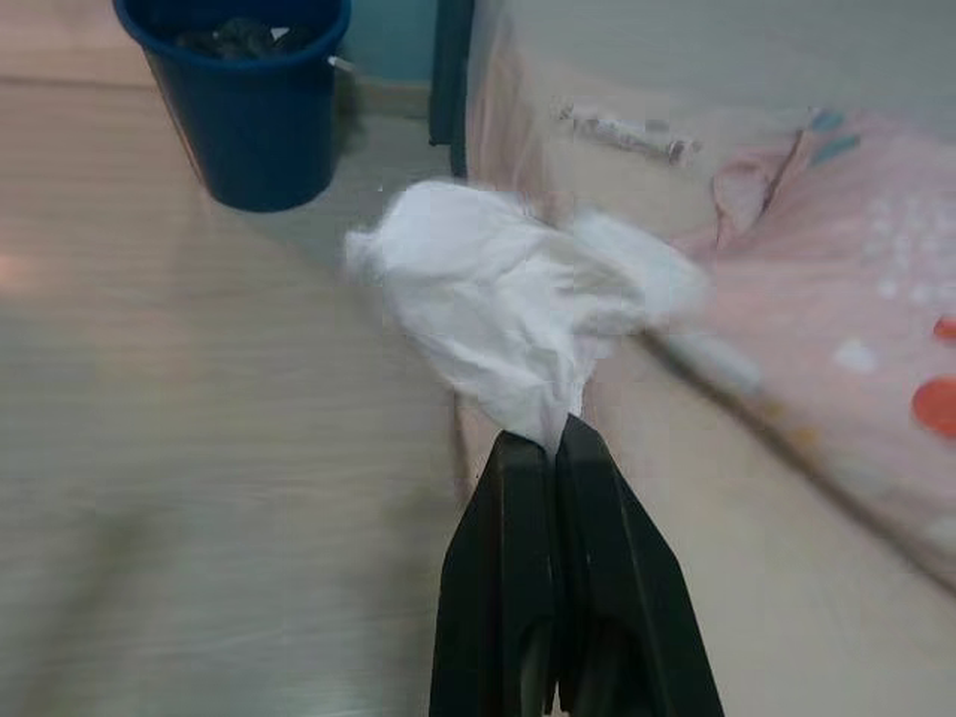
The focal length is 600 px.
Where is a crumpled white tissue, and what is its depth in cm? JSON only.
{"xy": [514, 306], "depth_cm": 9.9}
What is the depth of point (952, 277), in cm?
32.6
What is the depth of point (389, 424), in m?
0.81
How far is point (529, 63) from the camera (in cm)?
56.6
